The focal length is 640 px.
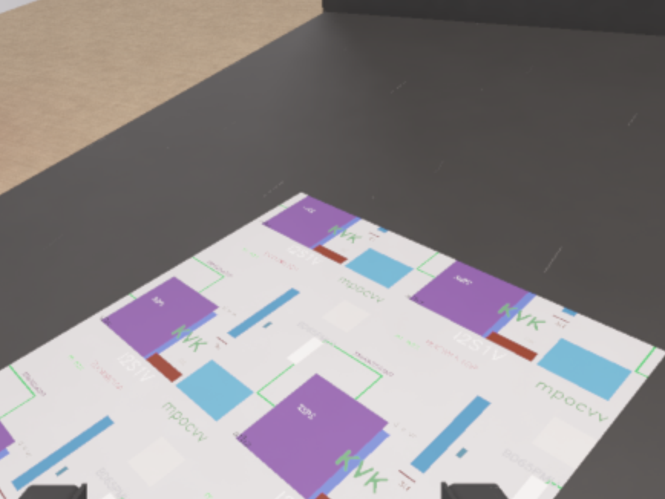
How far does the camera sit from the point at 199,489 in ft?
0.74

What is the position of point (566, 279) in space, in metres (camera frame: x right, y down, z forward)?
(0.108, 0.014, 0.305)

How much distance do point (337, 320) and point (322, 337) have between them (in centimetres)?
1.3

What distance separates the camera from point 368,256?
0.33 metres

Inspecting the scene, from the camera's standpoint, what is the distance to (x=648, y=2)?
0.55 metres

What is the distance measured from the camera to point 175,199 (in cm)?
39.5

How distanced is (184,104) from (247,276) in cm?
24.7

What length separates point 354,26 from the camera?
2.109 ft

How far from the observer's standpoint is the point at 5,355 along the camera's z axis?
0.29 meters

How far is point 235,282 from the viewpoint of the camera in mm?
322

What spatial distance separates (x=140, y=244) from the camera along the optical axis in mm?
357

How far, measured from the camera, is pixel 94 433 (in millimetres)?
249

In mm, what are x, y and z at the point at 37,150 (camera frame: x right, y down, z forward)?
(-1216, -407, 2561)

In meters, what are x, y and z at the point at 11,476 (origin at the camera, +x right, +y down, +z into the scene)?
(-0.122, 0.087, 0.235)
